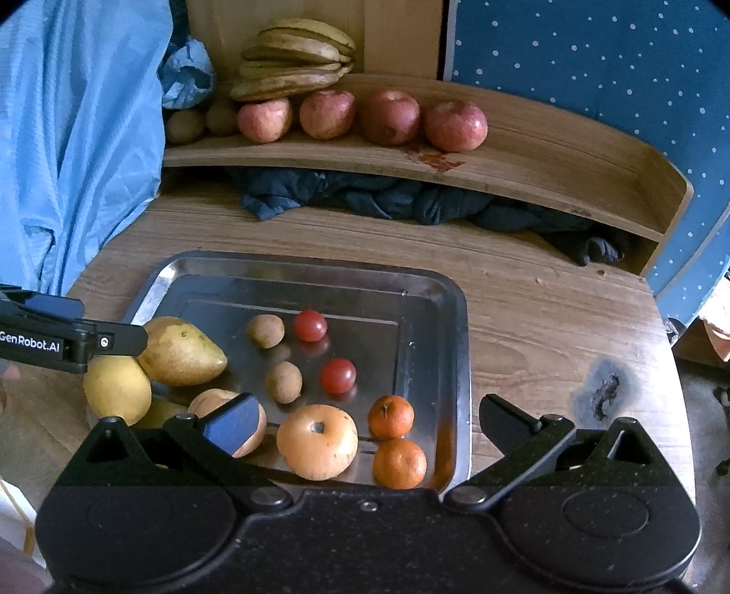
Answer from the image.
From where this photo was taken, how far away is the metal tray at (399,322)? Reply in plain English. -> Roughly 285 millimeters from the viewpoint.
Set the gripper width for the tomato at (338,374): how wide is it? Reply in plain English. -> Approximately 25 millimeters.
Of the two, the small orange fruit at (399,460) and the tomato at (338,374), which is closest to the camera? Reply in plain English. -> The small orange fruit.
